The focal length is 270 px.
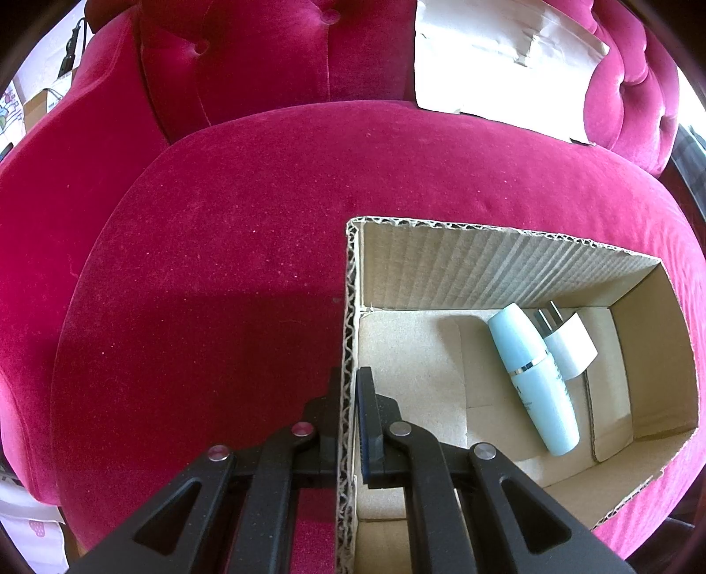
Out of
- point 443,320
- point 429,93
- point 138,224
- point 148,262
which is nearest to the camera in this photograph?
point 443,320

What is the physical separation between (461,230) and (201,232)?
183 millimetres

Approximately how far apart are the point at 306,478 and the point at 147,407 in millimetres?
129

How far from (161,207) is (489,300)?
0.283 meters

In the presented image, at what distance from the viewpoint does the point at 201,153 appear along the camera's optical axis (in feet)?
0.802

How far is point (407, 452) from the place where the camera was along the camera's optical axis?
0.067m

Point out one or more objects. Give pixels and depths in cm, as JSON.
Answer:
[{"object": "open cardboard box", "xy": [486, 261], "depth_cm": 10.4}, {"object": "pale blue bottle", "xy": [534, 380], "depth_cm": 10.3}, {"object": "white plug adapter", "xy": [569, 345], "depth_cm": 10.7}]

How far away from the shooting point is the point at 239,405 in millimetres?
126

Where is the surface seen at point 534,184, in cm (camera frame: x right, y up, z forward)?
(17.4, 11.3, 19.2)

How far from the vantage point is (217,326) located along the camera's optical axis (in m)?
0.146

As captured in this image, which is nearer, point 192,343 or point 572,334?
point 572,334

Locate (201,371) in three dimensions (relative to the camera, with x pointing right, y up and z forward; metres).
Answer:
(-0.083, -0.037, 0.135)

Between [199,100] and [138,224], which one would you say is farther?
[199,100]

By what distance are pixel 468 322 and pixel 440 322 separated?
17 mm

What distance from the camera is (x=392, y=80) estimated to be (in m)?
0.263

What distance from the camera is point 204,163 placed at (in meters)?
0.232

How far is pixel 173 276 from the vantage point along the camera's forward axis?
0.166 metres

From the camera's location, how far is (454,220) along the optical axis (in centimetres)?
17.3
